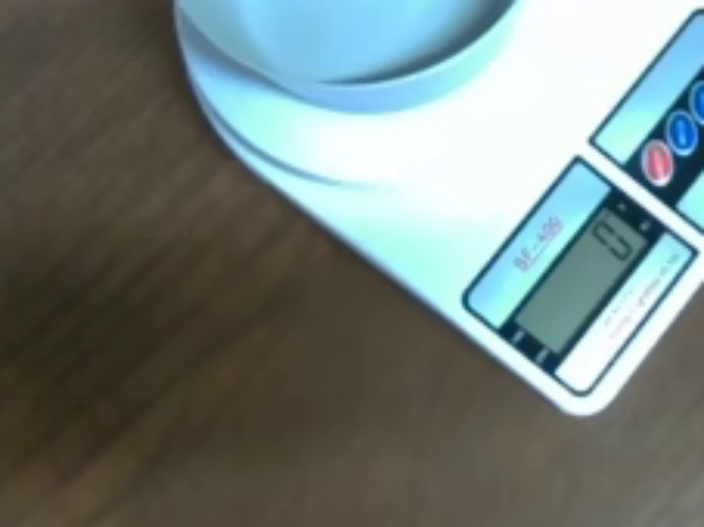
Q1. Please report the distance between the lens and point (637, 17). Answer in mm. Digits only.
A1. 365

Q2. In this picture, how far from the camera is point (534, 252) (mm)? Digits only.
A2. 351

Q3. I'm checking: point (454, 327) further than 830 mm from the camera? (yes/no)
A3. no

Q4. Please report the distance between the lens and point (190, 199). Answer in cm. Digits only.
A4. 40.5

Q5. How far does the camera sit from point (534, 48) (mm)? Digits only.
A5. 367

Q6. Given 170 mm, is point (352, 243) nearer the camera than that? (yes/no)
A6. no

